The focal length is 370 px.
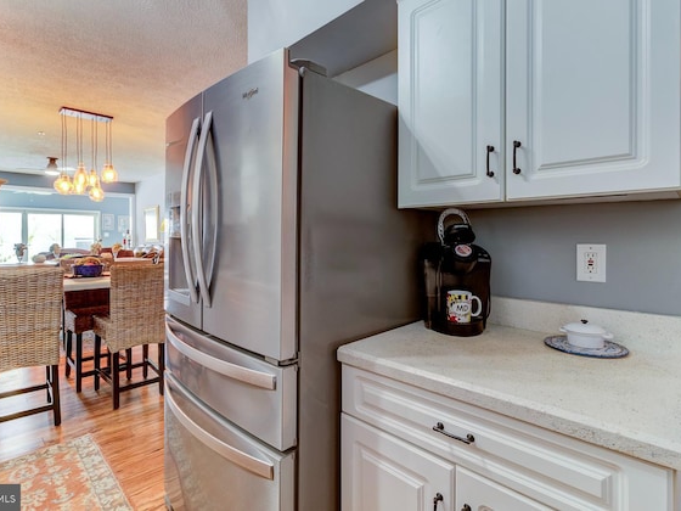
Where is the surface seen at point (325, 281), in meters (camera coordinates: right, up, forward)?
(-0.05, -0.08, 1.16)

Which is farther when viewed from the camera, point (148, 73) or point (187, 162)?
point (148, 73)

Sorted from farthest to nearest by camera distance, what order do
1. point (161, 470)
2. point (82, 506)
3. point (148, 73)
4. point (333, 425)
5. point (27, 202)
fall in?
point (27, 202) > point (148, 73) > point (161, 470) > point (82, 506) > point (333, 425)

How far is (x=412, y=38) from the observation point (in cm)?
138

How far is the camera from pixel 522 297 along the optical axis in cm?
149

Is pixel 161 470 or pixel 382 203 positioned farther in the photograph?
pixel 161 470

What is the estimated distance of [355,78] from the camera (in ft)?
6.42

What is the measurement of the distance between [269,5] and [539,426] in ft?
7.03

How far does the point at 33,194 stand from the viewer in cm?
888

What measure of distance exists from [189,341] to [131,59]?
2.78 m

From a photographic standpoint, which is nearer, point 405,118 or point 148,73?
point 405,118

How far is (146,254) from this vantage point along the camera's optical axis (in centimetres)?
592

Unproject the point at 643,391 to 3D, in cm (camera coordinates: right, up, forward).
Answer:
(71, -32, 90)

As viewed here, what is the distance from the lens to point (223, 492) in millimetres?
1260

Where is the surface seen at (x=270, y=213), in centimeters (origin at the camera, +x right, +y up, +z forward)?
(-21, 12, 108)

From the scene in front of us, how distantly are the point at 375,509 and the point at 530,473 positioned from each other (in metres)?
0.51

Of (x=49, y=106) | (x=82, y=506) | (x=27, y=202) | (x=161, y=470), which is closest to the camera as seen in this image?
(x=82, y=506)

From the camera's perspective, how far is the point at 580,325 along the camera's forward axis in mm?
1214

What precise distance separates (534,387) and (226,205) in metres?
1.02

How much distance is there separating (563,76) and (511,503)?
1114 mm

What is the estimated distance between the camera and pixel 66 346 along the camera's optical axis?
10.1ft

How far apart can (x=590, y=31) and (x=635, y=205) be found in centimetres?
57

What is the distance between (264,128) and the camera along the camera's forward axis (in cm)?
110
